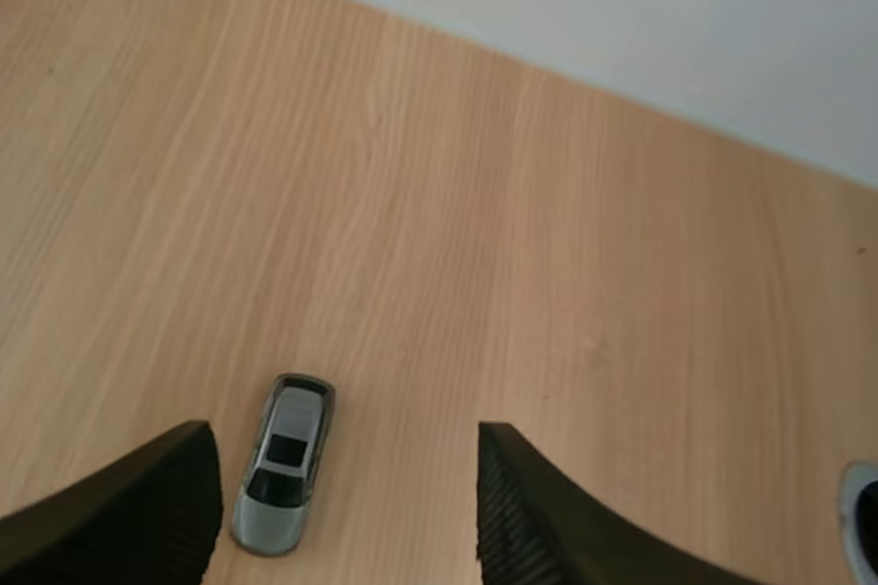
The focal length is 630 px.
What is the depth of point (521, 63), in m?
0.367
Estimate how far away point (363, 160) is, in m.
0.311
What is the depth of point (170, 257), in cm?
26.6
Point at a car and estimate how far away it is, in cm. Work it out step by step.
Location: (274, 500)
Edge pixels: (258, 552), (310, 377)
Size in pixels = √((310 - 258)² + (552 - 377)²) = 183 px
Real size ≈ 6.6 cm
Distance = focal length × real size / size in pixels = 630 × 6.6 / 183 = 22.7 cm
